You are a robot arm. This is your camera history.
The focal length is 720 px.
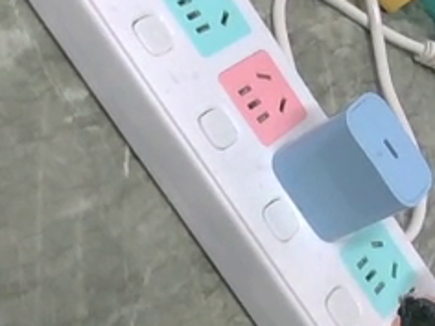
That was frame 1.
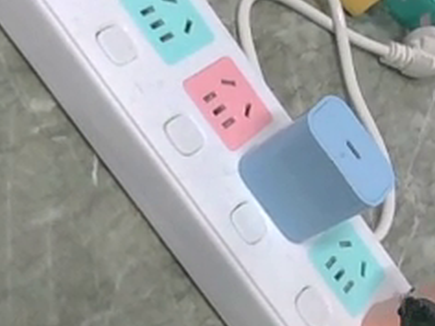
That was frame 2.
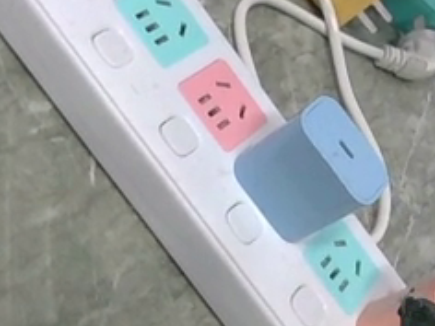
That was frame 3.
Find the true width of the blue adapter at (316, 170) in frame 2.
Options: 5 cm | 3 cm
5 cm
